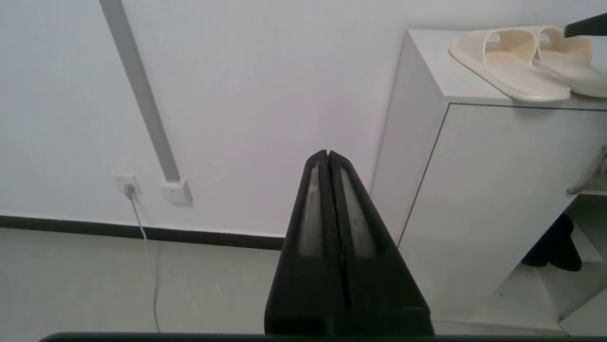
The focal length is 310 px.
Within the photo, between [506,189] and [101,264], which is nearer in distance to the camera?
[506,189]

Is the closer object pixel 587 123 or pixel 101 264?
pixel 587 123

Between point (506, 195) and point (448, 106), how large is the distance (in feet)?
0.59

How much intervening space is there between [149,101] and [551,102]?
662mm

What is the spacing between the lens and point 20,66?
2.030 feet

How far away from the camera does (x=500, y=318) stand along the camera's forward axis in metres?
0.71

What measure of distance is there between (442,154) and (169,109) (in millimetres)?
544

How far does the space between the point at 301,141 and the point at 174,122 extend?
0.28m

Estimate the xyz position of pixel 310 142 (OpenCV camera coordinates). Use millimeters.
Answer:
(20, -71, 687)

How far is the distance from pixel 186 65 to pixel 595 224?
2.896 feet

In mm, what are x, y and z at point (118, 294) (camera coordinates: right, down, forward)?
(-515, 340, 856)

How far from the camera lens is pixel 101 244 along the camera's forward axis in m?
0.95

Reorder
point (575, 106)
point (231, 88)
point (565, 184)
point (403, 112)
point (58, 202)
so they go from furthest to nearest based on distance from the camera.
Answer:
point (58, 202) > point (231, 88) > point (403, 112) > point (565, 184) > point (575, 106)

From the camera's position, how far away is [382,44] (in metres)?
0.54

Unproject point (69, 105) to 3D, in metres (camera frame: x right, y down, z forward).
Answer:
(-0.509, -0.149, 0.669)

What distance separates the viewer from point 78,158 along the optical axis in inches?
30.34

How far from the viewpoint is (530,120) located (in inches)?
13.19

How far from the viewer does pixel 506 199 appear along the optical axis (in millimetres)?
421

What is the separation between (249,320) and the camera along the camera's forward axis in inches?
32.05

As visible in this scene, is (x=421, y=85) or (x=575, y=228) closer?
(x=421, y=85)

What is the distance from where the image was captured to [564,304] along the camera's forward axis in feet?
2.23

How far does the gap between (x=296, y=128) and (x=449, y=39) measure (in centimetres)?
33.1

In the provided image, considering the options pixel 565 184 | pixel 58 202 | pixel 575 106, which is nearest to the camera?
pixel 575 106
